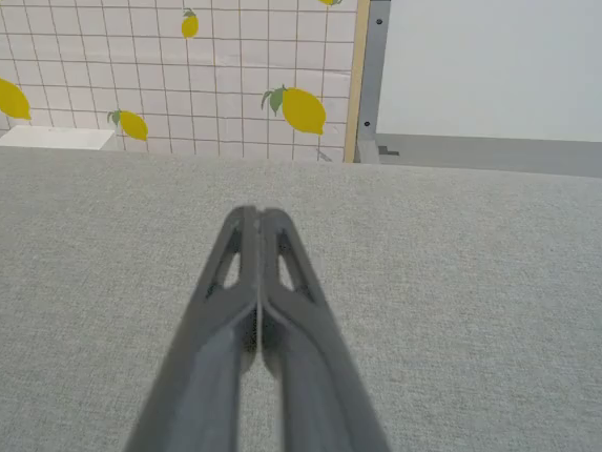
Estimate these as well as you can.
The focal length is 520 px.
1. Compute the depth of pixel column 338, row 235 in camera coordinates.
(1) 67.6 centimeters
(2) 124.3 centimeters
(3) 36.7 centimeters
(3)
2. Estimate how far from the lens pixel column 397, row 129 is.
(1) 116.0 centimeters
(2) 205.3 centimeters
(1)
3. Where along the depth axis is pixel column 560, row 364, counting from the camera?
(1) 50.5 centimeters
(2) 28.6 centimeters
(2)
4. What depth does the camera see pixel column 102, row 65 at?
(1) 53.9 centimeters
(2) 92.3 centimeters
(2)
